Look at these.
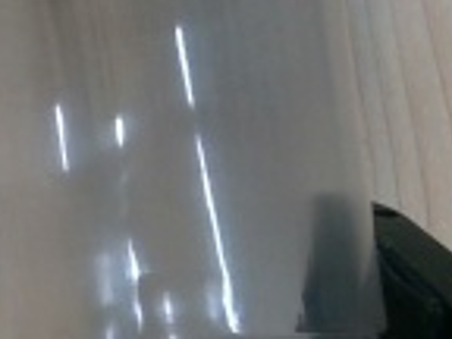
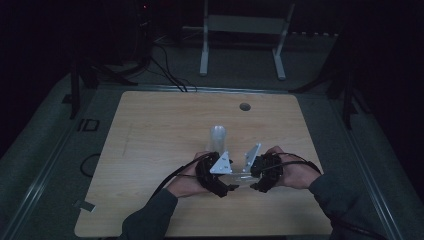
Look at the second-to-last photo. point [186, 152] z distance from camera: 3 inches
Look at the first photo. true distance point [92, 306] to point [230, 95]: 1 inch
